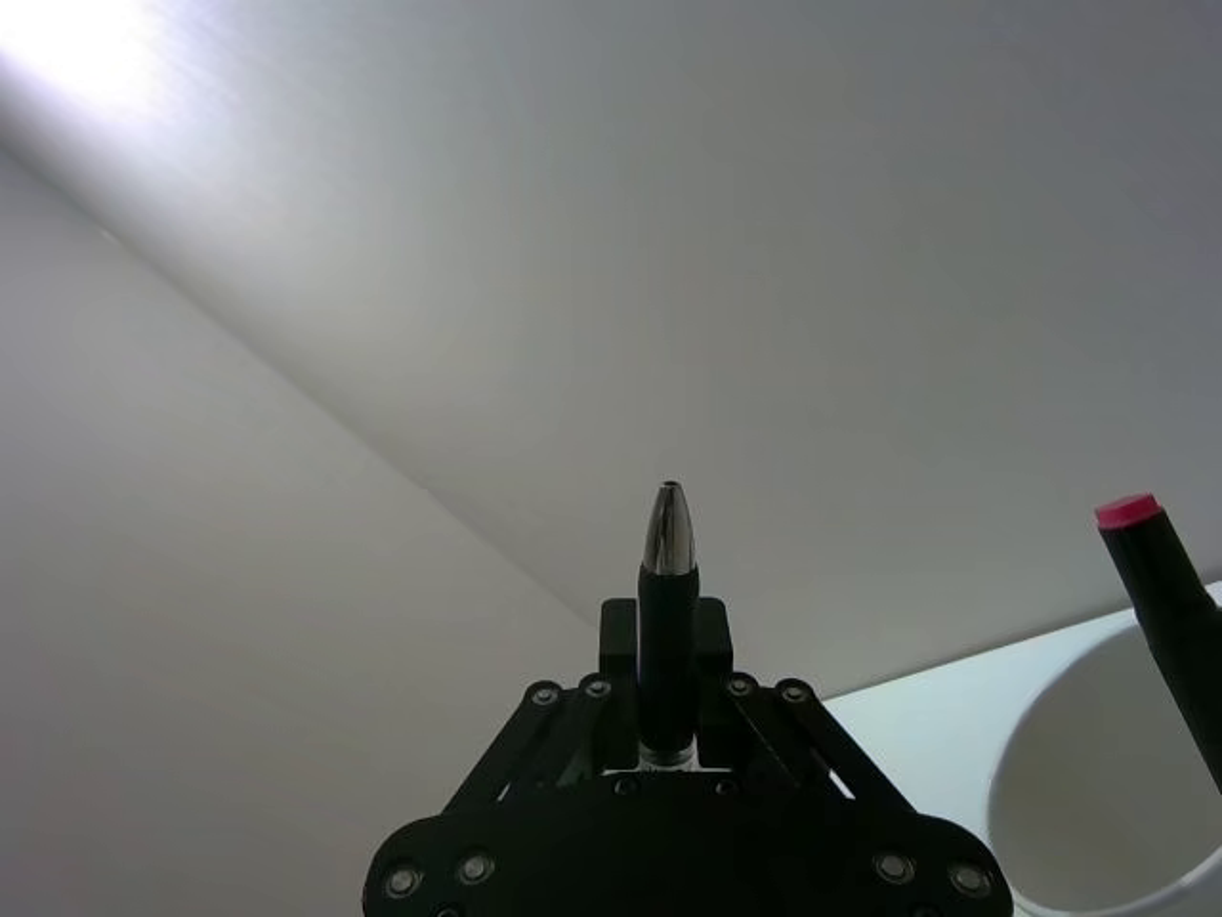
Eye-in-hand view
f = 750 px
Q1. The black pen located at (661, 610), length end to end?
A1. Looks like 5.4 centimeters.

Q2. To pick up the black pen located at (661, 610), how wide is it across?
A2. Close to 1.2 centimeters.

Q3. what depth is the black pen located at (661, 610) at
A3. Its depth is about 14.8 centimeters.

